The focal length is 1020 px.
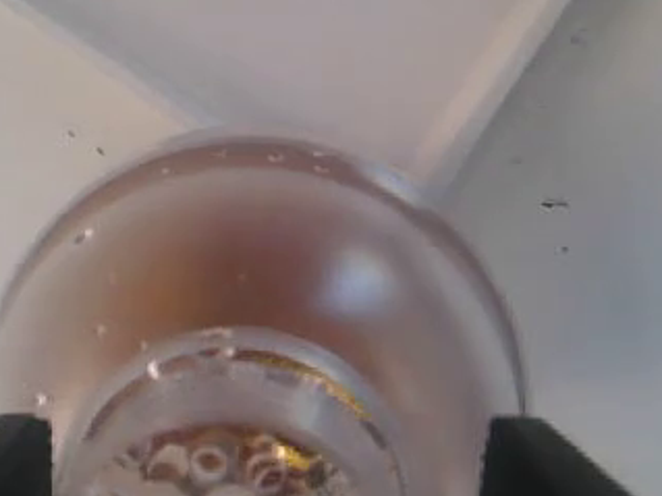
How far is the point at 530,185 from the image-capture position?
344mm

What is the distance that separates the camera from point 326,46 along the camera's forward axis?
336 mm

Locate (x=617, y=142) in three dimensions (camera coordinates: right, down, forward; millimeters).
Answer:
(95, -35, 348)

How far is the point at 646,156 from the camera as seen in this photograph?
1.143 feet

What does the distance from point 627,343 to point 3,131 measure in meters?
0.21

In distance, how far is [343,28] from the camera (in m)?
0.34

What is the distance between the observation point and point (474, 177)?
1.117 ft

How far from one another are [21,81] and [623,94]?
20.0cm

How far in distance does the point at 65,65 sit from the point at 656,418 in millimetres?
223

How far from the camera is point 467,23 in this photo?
13.44 inches

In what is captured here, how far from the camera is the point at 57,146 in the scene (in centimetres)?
32.8

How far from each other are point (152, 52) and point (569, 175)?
0.14 m

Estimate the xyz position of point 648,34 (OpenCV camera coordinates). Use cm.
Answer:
(10.6, -7.2, 35.2)

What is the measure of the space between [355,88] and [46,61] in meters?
0.10

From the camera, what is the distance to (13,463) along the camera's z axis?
0.10 metres

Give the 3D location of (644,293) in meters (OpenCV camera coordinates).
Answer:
(0.101, 0.015, 0.344)

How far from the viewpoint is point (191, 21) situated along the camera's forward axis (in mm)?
332

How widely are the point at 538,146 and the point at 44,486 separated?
0.26 meters
